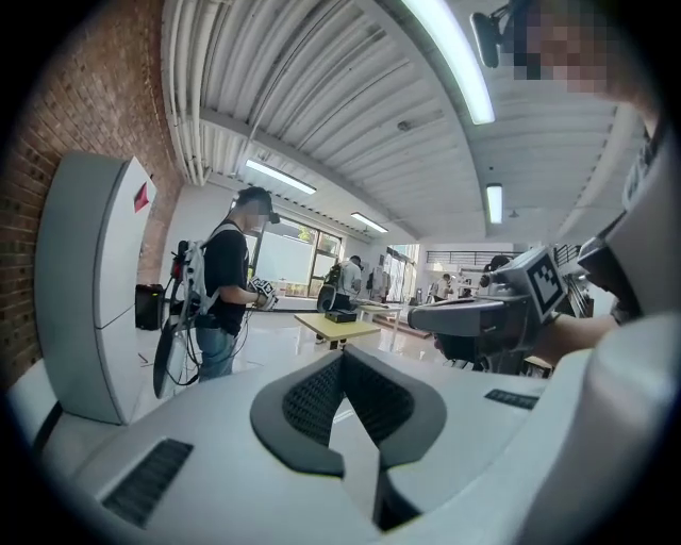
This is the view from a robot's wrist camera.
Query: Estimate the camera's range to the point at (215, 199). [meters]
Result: ~2.80 meters.
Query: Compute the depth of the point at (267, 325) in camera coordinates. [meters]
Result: ~2.86 meters.
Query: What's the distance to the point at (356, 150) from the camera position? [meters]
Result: ~1.88 meters.
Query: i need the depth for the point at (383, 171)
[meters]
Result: ~2.23 meters.
